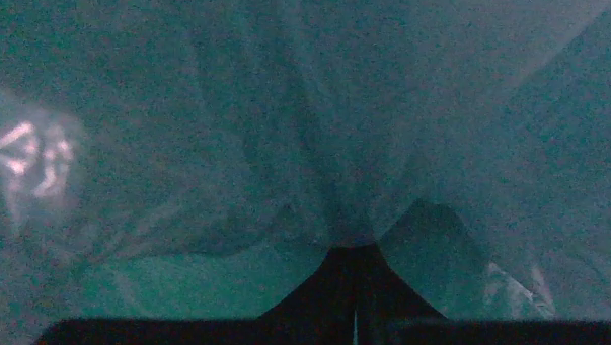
24 cm: is pixel (392, 60) farther than that from the camera? Format: JSON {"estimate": false}
So which is further, pixel (215, 341) or pixel (508, 281)? Format: JSON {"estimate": "pixel (508, 281)"}
Between pixel (35, 229) and pixel (59, 28), which is further from where the shot was taken? Format: JSON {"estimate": "pixel (35, 229)"}
